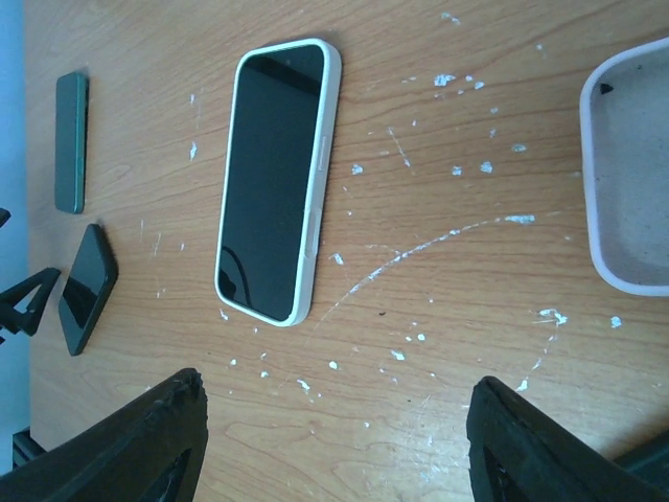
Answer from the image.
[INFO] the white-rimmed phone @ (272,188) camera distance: 0.224 meters
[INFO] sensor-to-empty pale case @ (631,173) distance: 0.129 meters
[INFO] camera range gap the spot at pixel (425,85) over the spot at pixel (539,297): 0.028 meters
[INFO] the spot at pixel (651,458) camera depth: 0.126 meters
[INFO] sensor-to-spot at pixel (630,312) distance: 0.133 meters
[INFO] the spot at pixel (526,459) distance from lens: 0.068 meters
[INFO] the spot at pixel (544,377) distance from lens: 0.150 meters
